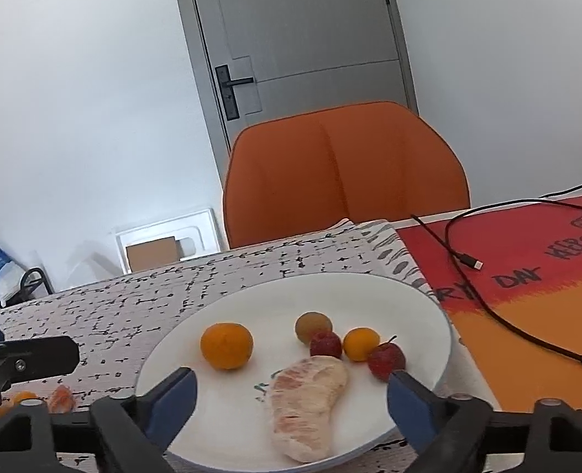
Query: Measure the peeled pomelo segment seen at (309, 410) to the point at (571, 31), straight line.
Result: 85.6 cm
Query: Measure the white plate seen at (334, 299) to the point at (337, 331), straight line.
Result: 2.8 cm
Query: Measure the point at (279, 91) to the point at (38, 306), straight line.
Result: 134.9 cm
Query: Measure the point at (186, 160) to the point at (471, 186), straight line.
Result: 114.0 cm
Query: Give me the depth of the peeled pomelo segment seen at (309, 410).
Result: 21.6 cm
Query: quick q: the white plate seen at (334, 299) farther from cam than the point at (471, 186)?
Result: no
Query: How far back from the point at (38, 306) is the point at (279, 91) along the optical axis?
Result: 110.2 cm
